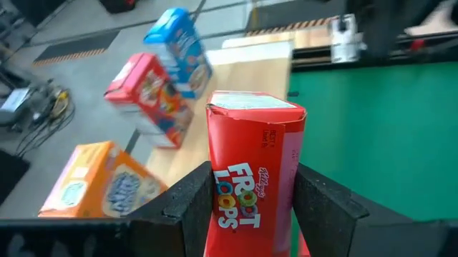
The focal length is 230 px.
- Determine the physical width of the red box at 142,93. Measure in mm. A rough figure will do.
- 74 mm.
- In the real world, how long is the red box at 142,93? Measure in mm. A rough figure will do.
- 123 mm.
